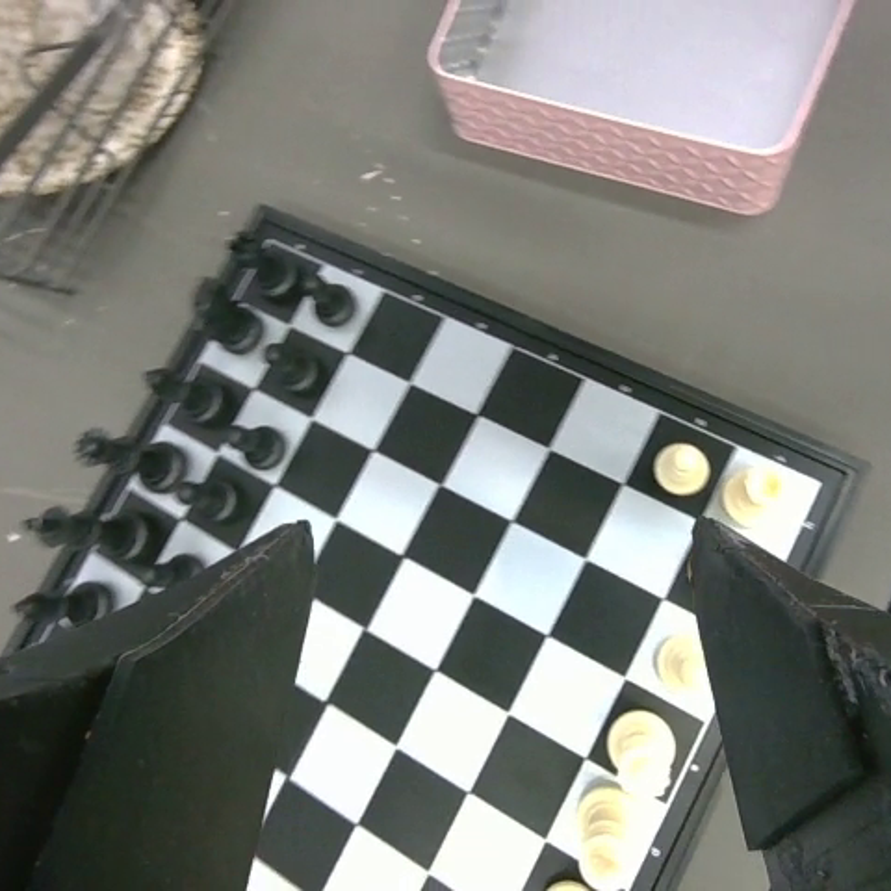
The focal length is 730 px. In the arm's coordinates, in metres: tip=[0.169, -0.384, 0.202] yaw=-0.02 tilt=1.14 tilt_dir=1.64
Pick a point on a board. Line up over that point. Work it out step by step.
Board: at (503, 589)
Going straight down, the gripper lands at: (574, 590)
Error right in the image ≈ -0.030 m
Error up in the image ≈ 0.001 m
Image right, in the arm's axes = (cos(yaw), sin(yaw)) = (cos(-0.02), sin(-0.02)) = (1.000, -0.020)
Image up, in the arm's axes = (-sin(yaw), cos(yaw)) = (0.020, 1.000)
Move = error right · image right + error up · image up = -0.030 · (1.000, -0.020) + 0.001 · (0.020, 1.000) = (-0.030, 0.002) m
Goal = tip + move = (0.169, -0.384) + (-0.030, 0.002) = (0.139, -0.382) m
Distance to move = √((-0.030)² + 0.002²) = 0.030 m
Lined up to begin with (within 0.02 m)? 0.030 ≥ 0.02, so no
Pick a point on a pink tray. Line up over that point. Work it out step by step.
Pink tray: at (676, 97)
Going straight down, the gripper lands at: (574, 590)
Error right in the image ≈ 0.057 m
Error up in the image ≈ 0.242 m
Image right, in the arm's axes = (cos(yaw), sin(yaw)) = (cos(-0.02), sin(-0.02)) = (1.000, -0.020)
Image up, in the arm's axes = (-sin(yaw), cos(yaw)) = (0.020, 1.000)
Move = error right · image right + error up · image up = 0.057 · (1.000, -0.020) + 0.242 · (0.020, 1.000) = (0.062, 0.241) m
Goal = tip + move = (0.169, -0.384) + (0.062, 0.241) = (0.231, -0.143) m
Distance to move = √(0.062² + 0.241²) = 0.249 m
Lined up to begin with (within 0.02 m)? 0.249 ≥ 0.02, so no
